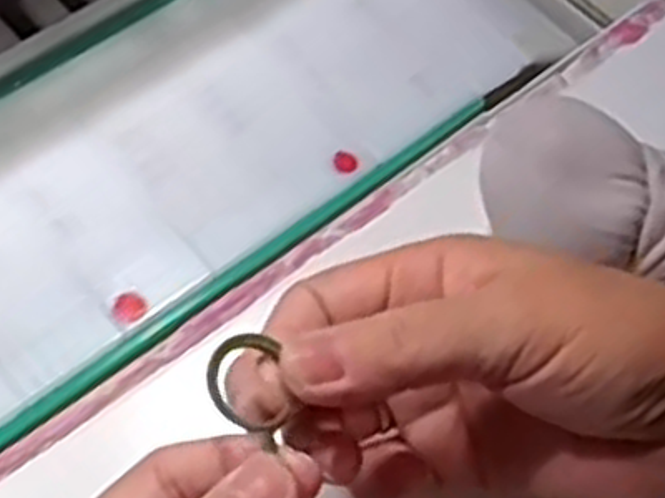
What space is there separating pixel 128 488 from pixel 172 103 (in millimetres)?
184

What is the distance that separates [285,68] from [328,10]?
0.110 feet

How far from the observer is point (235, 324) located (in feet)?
1.299

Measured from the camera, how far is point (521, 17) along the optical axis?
482 millimetres

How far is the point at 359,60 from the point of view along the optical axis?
44.6 cm

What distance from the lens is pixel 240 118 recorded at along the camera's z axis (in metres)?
0.428

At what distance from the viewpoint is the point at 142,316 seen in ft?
1.282

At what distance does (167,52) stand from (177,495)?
209 millimetres

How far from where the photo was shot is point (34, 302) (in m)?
0.390

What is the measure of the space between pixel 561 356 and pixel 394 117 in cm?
18.1

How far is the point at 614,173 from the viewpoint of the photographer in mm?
367

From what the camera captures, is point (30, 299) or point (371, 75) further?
point (371, 75)

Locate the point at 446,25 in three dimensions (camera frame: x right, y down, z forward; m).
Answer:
(0.046, -0.091, 0.459)

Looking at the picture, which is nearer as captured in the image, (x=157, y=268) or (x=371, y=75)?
(x=157, y=268)

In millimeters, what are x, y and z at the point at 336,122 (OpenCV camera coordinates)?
(2, -49, 435)

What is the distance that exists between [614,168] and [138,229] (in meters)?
0.165

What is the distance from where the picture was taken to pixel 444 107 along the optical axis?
1.456 ft

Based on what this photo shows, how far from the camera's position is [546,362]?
0.277 meters

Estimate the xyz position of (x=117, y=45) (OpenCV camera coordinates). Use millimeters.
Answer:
(-84, -79, 444)

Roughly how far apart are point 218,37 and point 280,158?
0.058 m
